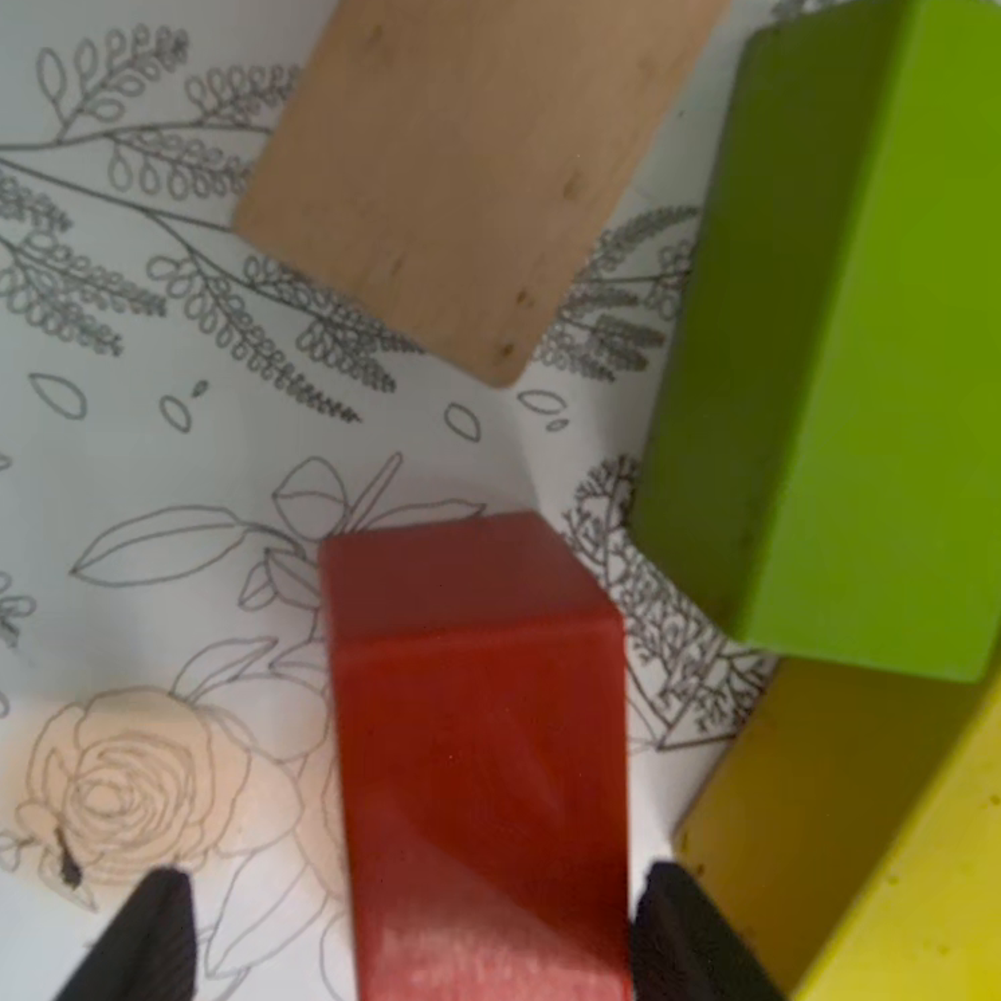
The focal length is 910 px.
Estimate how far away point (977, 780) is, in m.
0.098
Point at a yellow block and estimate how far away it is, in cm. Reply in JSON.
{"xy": [918, 823], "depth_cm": 9.9}
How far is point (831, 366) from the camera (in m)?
0.087
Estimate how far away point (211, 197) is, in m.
0.103
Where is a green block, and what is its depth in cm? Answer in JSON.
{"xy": [937, 129], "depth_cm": 8.4}
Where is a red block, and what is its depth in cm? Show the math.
Location: (481, 650)
Opposite edges: (348, 858), (627, 833)
Apparent span = √((627 - 348)² + (858 - 833)²) = 280 px
Physical span ≈ 2.8 cm
Depth = focal length · physical span / apparent span = 910 · 2.8 / 280 = 9.1 cm
